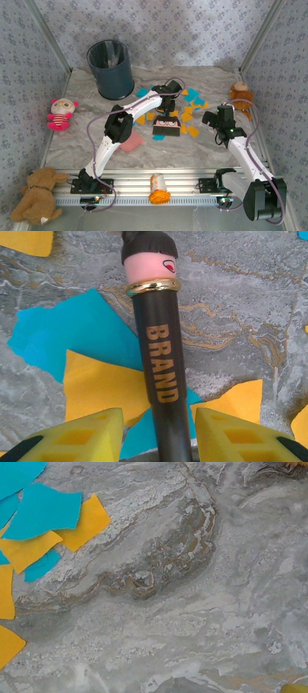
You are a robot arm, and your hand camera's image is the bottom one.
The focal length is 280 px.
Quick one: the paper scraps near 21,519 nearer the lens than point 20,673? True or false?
false

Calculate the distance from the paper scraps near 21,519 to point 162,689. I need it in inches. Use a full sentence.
The estimated distance from point 162,689 to the paper scraps near 21,519 is 7.6 inches.

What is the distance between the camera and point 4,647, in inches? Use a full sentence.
The distance from the camera to point 4,647 is 8.7 inches.

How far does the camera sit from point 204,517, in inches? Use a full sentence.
Looking through the camera, point 204,517 is about 9.7 inches away.

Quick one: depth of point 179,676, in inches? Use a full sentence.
Relative to the camera, point 179,676 sits at a depth of 7.9 inches.

